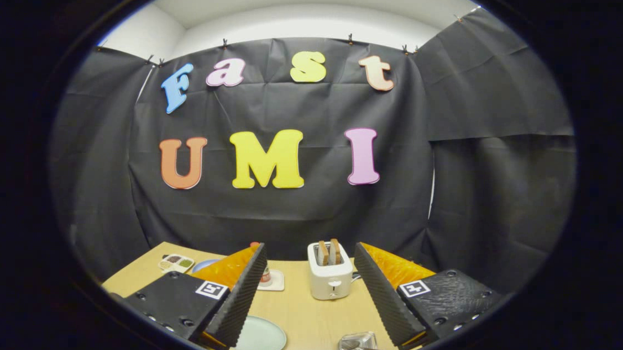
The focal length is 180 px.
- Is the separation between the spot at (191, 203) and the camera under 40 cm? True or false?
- False.
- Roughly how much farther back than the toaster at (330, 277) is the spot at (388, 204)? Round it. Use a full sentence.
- Along the viewing axis, the spot at (388, 204) lies beyond the toaster at (330, 277) by 44 cm.
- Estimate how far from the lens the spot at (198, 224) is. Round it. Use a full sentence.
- From the viewpoint of this photo, the spot at (198, 224) is 78 cm away.
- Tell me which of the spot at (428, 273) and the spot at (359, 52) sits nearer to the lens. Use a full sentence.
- From the camera's viewpoint, the closer of the spot at (428, 273) and the spot at (359, 52) is the spot at (428, 273).
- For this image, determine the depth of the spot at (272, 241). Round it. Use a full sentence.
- The range from the camera to the spot at (272, 241) is 81 cm.
